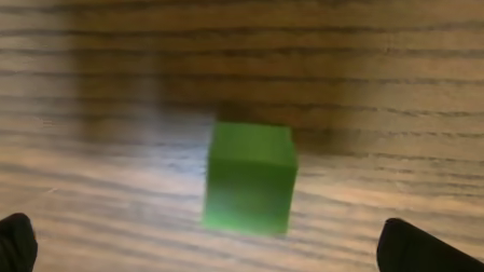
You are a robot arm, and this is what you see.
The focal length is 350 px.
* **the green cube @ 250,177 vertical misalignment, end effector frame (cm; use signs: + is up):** 1.1
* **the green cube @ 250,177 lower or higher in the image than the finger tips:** higher
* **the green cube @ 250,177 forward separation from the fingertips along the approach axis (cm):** 1.2
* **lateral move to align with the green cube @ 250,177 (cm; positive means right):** 1.3
